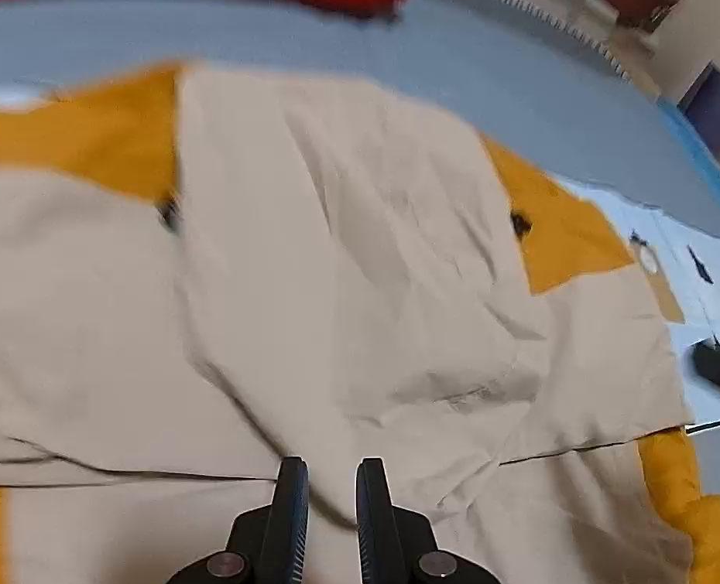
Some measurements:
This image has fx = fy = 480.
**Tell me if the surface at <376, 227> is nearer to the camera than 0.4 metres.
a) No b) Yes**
b) Yes

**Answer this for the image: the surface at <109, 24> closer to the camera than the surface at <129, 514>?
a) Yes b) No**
b) No

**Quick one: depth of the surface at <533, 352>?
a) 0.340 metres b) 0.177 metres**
a) 0.340 metres

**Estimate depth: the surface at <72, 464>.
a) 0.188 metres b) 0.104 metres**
a) 0.188 metres

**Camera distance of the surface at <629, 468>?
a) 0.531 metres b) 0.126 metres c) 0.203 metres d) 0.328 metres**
d) 0.328 metres

